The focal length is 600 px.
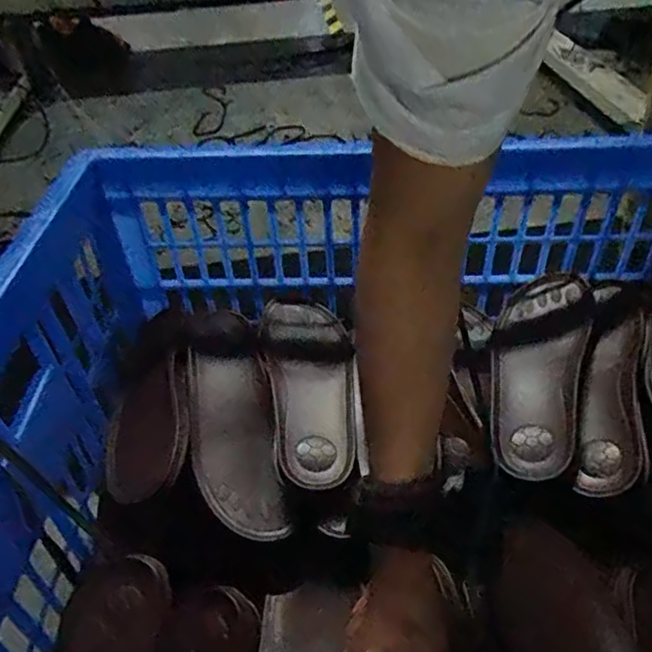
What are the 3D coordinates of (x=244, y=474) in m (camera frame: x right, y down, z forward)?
(-0.080, 0.145, 0.590)

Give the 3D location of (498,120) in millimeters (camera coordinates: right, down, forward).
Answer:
(84, -99, 291)

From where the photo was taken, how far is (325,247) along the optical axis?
689 millimetres

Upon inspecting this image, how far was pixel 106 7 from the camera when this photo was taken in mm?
984

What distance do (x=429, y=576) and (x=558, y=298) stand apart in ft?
1.208

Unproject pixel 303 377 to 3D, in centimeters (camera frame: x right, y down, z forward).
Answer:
(-2.3, 5.3, 62.4)

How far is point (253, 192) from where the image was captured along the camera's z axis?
64.8 cm

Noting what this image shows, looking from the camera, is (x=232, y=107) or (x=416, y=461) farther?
(x=232, y=107)

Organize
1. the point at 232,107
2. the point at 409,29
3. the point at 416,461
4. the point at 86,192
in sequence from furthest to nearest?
the point at 232,107
the point at 86,192
the point at 416,461
the point at 409,29

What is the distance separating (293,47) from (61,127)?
0.761m

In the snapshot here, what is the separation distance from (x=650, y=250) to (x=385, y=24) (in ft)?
1.708

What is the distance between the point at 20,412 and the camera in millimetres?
498

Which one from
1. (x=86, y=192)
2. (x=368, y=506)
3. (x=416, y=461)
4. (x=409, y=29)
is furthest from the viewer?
(x=86, y=192)

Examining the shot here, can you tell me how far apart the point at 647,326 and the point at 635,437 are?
0.127m

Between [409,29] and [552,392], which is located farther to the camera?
[552,392]

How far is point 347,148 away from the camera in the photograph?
24.60 inches

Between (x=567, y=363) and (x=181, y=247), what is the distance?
0.435m

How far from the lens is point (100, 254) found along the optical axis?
0.625 meters

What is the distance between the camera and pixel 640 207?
64.0 centimetres

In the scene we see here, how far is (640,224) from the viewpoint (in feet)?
2.131

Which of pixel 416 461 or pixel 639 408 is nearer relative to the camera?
pixel 416 461

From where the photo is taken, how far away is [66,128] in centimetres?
182.2

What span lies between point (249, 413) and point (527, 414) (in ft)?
0.894
